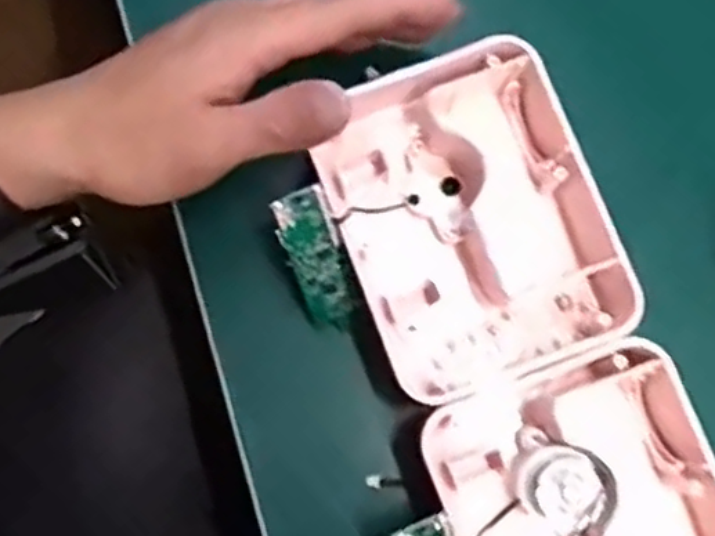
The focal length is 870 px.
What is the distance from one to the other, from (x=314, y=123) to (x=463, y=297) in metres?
0.117

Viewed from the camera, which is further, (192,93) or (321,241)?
(321,241)

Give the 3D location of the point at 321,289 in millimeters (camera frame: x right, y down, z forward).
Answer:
(-15, 9, 355)

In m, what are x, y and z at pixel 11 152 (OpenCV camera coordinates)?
(-0.130, -0.043, 0.319)

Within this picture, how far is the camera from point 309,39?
0.322 meters

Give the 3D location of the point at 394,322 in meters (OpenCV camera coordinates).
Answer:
(0.015, 0.023, 0.366)

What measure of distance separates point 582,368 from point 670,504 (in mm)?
73

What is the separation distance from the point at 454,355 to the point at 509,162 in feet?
0.282

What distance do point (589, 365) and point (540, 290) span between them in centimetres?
4.1

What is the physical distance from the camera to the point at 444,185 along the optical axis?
1.233 ft

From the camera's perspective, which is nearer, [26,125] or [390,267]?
[26,125]

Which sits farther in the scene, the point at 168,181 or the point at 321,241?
the point at 321,241

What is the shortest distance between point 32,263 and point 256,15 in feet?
0.460

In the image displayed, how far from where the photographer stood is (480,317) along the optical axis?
1.207 ft

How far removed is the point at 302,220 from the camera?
13.23 inches

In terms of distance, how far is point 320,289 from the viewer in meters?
0.355

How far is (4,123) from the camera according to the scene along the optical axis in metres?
0.322

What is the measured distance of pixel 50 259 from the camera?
35.5 cm

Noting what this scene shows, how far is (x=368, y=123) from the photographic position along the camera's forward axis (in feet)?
1.225

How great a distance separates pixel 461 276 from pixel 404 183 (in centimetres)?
4.7

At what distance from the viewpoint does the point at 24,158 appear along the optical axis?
318mm
